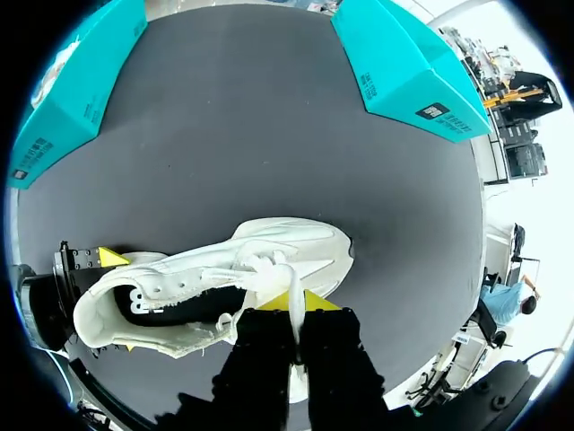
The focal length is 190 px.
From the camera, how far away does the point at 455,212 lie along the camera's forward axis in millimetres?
353

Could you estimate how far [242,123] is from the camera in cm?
19.9

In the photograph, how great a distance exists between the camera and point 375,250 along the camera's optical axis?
0.261m

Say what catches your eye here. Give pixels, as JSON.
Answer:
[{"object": "teal shoebox", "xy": [73, 100]}, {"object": "white lace", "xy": [293, 314]}, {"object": "shoe", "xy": [207, 287]}]

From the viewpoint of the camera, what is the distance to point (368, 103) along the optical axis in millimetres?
246

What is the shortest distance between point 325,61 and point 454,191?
415 mm

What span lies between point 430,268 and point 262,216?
1.155 feet

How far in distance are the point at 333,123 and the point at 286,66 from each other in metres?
0.118

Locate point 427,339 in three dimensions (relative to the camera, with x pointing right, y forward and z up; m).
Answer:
(0.339, 0.340, -0.315)

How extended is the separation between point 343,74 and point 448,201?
0.357 meters

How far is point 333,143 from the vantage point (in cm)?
23.7

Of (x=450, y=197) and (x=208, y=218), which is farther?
(x=450, y=197)

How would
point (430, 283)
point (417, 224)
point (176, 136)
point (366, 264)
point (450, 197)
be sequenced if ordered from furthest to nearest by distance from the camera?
point (450, 197), point (430, 283), point (417, 224), point (366, 264), point (176, 136)

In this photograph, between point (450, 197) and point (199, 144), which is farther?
point (450, 197)

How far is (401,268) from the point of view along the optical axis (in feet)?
0.928

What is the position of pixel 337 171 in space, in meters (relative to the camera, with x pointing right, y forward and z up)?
(0.050, 0.239, 0.066)

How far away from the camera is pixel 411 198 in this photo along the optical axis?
0.945 feet

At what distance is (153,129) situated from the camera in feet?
0.528
